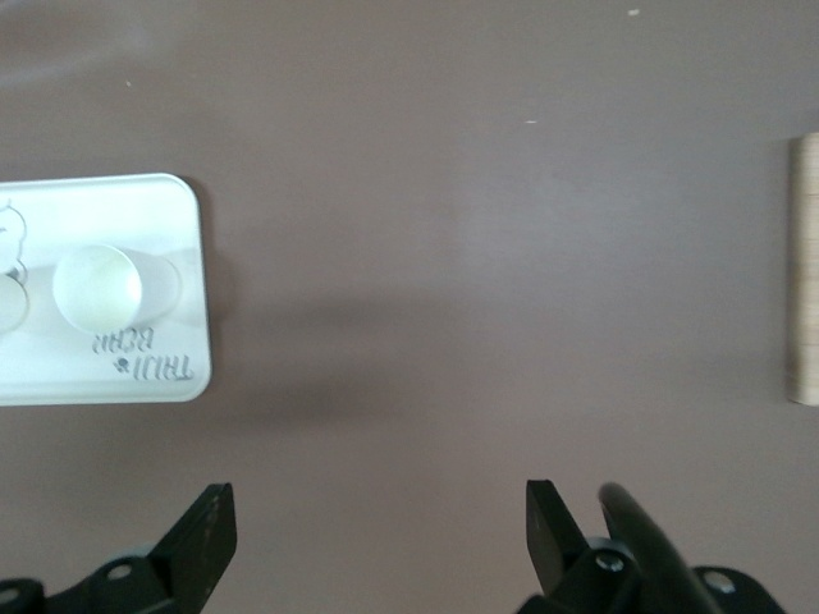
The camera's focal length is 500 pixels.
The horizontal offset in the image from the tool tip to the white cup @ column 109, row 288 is 26.2 centimeters left.
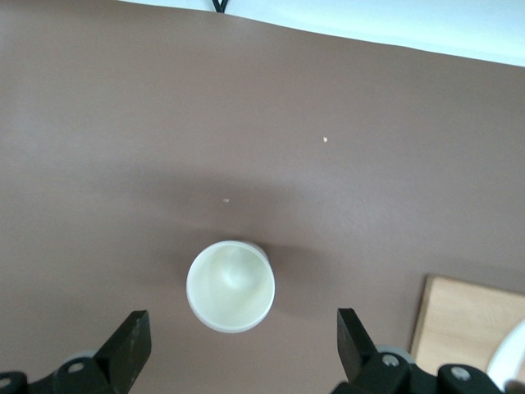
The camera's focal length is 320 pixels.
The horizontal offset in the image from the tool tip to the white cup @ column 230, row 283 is 2.4 centimeters left.
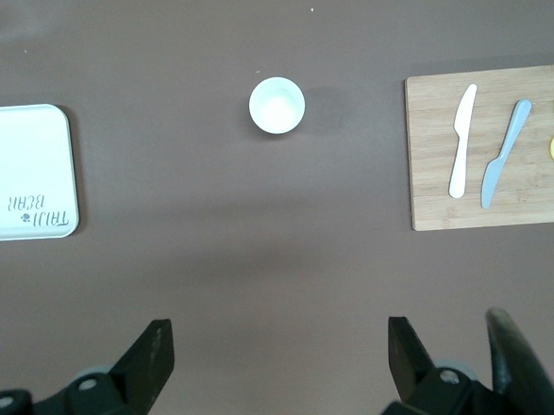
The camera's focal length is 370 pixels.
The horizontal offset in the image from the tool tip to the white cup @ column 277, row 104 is 2.5 centimeters left.
